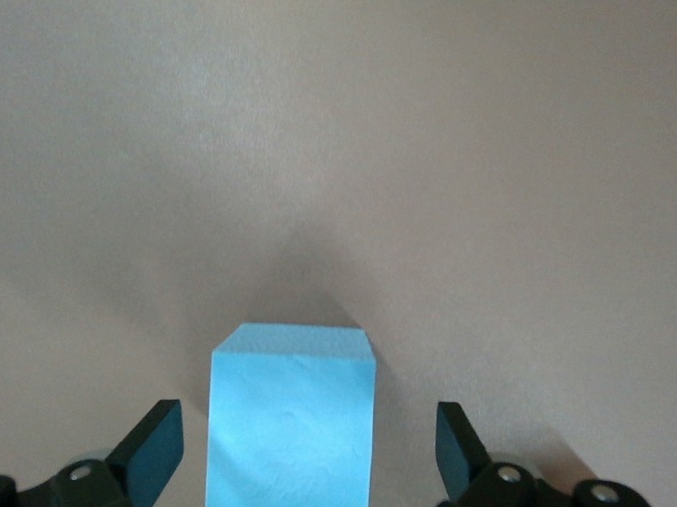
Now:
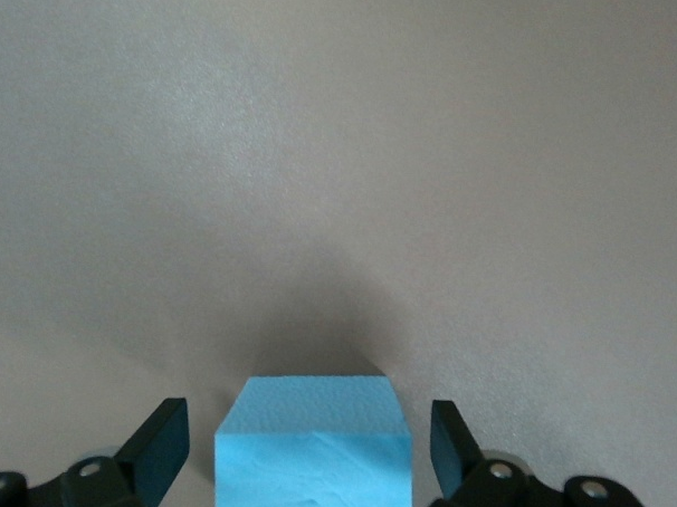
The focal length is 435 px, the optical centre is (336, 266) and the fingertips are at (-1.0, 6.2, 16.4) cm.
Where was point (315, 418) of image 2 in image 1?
[296, 348]
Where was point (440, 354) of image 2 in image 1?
[411, 312]
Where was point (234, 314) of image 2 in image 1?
[230, 268]
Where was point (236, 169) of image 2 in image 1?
[241, 139]
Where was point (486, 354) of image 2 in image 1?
[451, 315]
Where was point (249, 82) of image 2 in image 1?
[257, 64]
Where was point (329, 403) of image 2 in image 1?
[309, 341]
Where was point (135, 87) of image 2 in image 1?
[156, 62]
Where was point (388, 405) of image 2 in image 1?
[359, 345]
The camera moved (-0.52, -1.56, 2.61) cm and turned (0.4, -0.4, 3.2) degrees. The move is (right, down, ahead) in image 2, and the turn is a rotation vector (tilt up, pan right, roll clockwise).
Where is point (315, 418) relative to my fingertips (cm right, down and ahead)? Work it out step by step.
In image 1: (296, 348)
Lens distortion: small
Without the rotation = (296, 348) rotated by (-0.4, 0.4, -3.2) degrees = (304, 353)
Shift in y = 353 - 418 = -65 px
Pixels from centre = 353 - 266 = 87 px
Depth = (focal length * move down - pixels from centre * move ahead) / shift = (435 * (-1.56) - 87 * 2.61) / (-65) = (-678.6 - 227.07) / (-65) = -905.67 / (-65) = 13.9 cm
Right of the camera = (x - centre x) * depth / focal length = (315 - 336) * 13.9 / 435 = -0.7 cm
Down from the camera = (y - centre y) * depth / focal length = (418 - 266) * 13.9 / 435 = 4.9 cm
From the fingertips = (right, down, depth) - fingertips = (-0.7, 4.9, 13.9) - (-1.0, 6.2, 16.4) = (0.3, -1.3, -2.5) cm
Would closing now pinch that exact spot? maybe
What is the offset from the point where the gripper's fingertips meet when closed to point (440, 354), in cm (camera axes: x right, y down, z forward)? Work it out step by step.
In image 1: (411, 312)
Lens distortion: small
Without the rotation = (411, 312) rotated by (-0.4, 0.4, -3.2) degrees = (417, 311)
Shift in y = 311 - 354 = -43 px
Pixels from centre = 311 - 266 = 45 px
Depth = (focal length * move down - pixels from centre * move ahead) / shift = (435 * (-1.56) - 45 * 2.61) / (-43) = (-678.6 - 117.45) / (-43) = -796.05 / (-43) = 18.5 cm
Right of the camera = (x - centre x) * depth / focal length = (440 - 336) * 18.5 / 435 = 4.4 cm
Down from the camera = (y - centre y) * depth / focal length = (354 - 266) * 18.5 / 435 = 3.7 cm
From the fingertips = (right, down, depth) - fingertips = (4.4, 3.7, 18.5) - (-1.0, 6.2, 16.4) = (5.4, -2.5, 2.1) cm
Would closing now pinch that exact spot? no
